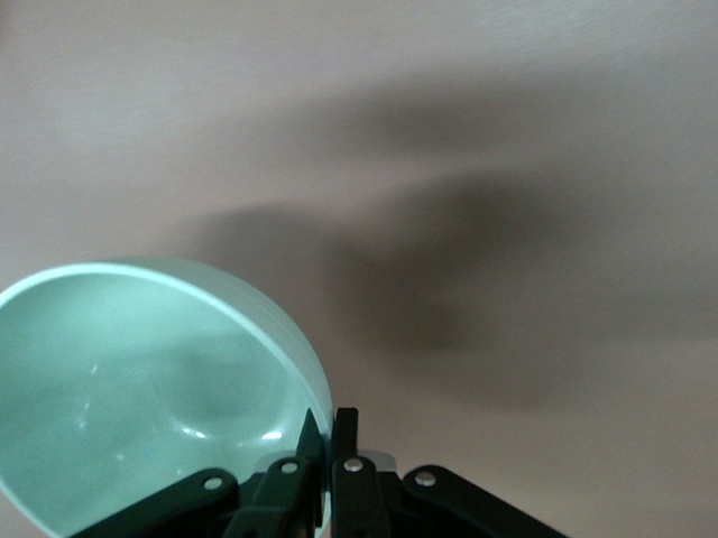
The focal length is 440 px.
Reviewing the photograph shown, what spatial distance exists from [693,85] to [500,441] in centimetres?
20.4

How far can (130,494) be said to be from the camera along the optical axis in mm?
185

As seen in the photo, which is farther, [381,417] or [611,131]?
[381,417]

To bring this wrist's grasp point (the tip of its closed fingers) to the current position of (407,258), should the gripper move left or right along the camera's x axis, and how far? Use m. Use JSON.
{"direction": "right", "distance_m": 0.035}

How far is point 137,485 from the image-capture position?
188mm

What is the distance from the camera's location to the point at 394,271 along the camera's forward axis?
233 millimetres

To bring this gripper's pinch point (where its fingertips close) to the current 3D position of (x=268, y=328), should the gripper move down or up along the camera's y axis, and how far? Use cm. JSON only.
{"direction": "up", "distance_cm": 4.2}

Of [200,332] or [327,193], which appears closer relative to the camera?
[200,332]

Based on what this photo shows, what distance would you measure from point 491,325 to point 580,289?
4.7cm

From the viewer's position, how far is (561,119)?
7.04 inches

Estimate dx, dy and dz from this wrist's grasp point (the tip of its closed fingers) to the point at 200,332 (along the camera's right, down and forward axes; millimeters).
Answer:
(-63, -32, 33)

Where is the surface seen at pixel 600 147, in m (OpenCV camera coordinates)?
(0.099, -0.051, 0.179)

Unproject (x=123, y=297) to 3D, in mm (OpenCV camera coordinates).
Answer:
(-100, 11, 181)

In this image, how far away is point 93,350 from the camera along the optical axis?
0.183 metres

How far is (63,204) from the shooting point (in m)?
0.289

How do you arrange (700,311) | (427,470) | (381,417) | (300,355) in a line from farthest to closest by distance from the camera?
(381,417)
(700,311)
(300,355)
(427,470)

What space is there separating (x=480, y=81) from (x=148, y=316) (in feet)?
0.574

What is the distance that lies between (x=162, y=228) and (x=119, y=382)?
111 millimetres

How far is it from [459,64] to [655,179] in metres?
0.094

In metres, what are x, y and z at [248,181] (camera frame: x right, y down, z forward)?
(-0.062, -0.049, 0.237)

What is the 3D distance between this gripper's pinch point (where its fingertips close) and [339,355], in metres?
0.107

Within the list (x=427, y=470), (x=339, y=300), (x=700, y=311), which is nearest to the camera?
(x=427, y=470)

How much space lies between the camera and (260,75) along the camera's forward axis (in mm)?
210

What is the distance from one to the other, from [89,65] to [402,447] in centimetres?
29.7

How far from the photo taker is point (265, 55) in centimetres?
20.5

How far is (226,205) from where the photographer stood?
0.816 feet

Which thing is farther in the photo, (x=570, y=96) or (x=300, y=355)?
(x=570, y=96)
